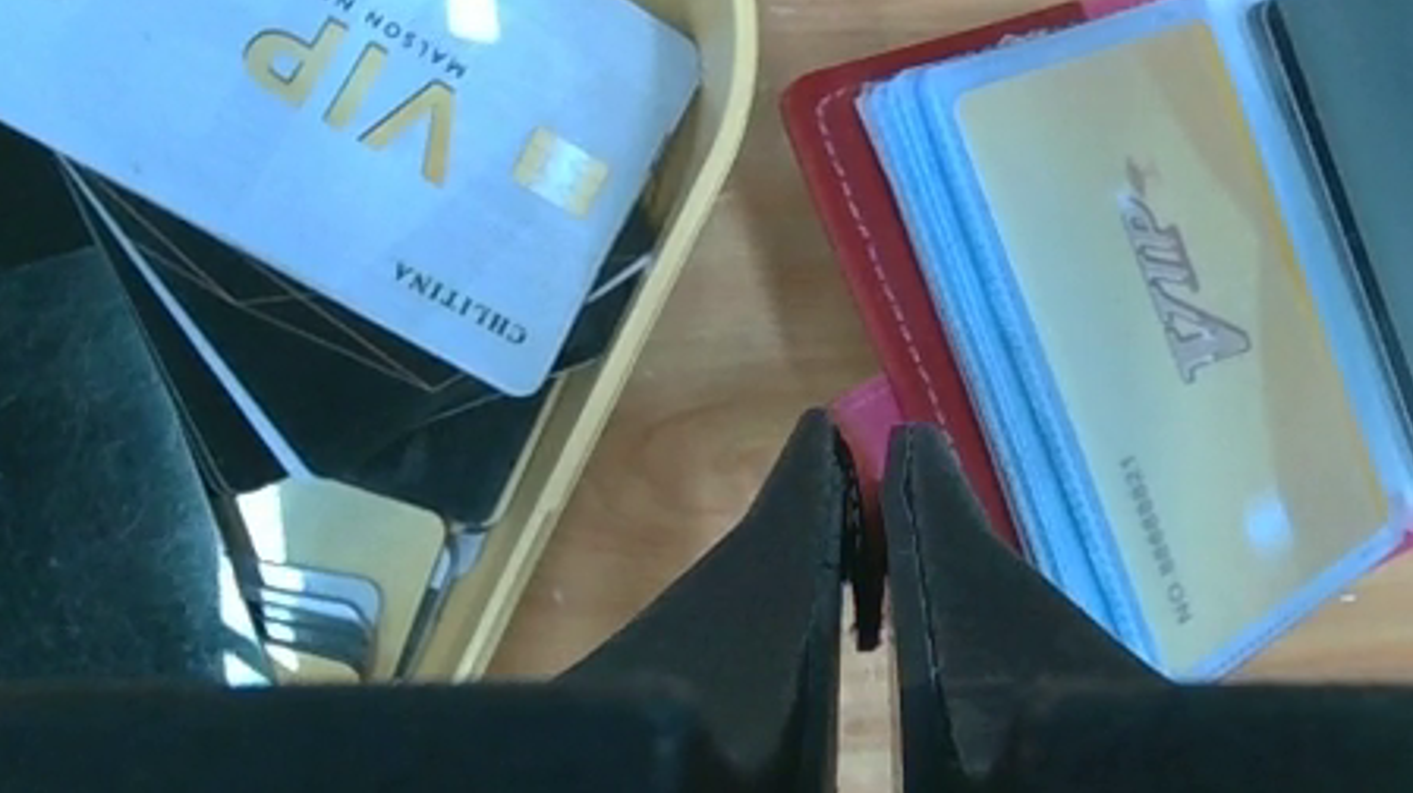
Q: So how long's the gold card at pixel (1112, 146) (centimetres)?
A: 9.1
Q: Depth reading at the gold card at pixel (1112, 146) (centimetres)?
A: 20.2
